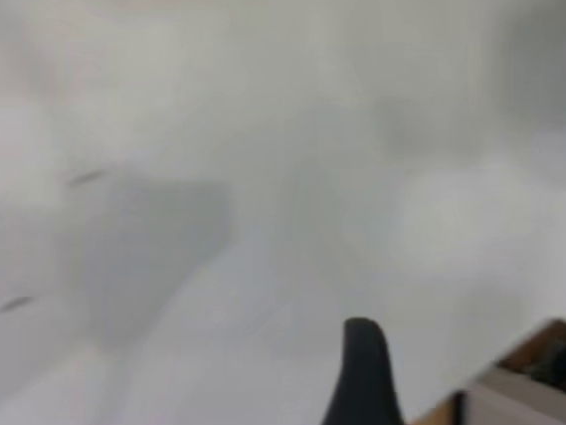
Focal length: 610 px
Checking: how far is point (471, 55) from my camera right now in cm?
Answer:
28.3
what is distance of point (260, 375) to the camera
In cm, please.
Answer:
22.9
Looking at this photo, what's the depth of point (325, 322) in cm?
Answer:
25.1
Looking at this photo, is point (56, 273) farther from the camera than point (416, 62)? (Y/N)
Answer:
N
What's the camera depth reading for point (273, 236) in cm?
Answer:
21.8
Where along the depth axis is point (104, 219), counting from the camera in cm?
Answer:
17.0
